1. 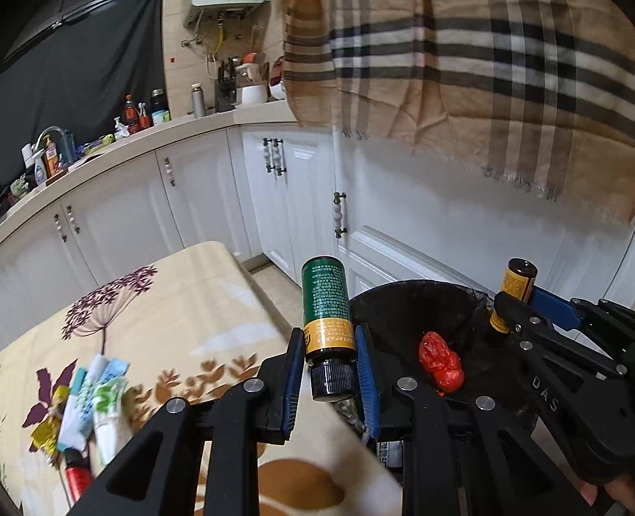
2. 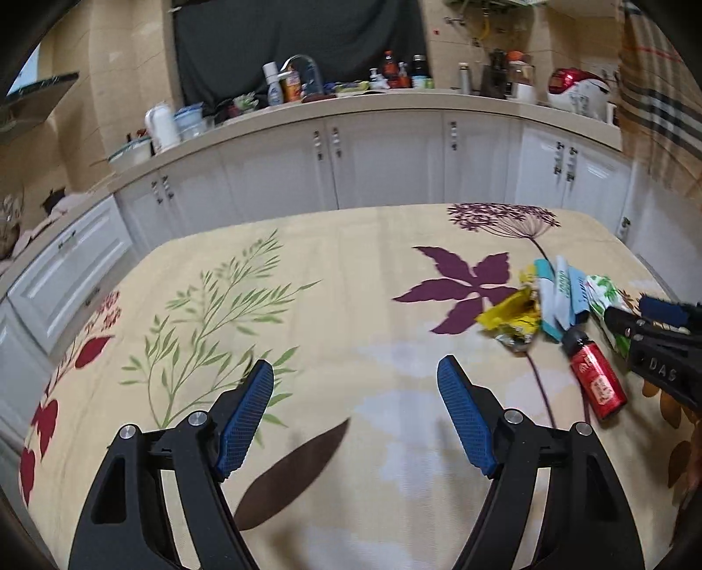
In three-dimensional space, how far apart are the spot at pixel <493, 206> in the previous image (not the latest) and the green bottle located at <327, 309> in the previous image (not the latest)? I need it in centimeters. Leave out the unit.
33.2

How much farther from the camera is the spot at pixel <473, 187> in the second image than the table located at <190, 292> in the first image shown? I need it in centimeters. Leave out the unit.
73.7

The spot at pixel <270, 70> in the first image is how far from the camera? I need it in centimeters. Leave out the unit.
107.8

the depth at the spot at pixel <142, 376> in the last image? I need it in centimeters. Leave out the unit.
17.3

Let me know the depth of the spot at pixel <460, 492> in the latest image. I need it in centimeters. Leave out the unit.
10.0

